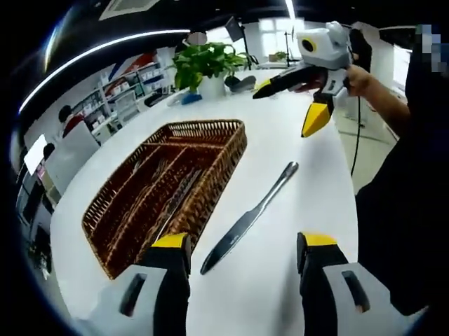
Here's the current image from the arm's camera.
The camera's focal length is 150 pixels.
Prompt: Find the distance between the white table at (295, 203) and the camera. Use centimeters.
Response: 19.6 cm or so.

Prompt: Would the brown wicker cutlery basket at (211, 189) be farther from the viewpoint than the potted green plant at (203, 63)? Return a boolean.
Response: false

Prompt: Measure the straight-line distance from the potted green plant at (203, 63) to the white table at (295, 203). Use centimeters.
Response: That's roughly 62.5 cm.

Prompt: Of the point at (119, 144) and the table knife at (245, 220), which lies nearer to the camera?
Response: The table knife at (245, 220), it seems.

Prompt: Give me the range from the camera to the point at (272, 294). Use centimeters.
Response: 11.6 cm from the camera.

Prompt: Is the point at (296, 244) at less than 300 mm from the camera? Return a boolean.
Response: true

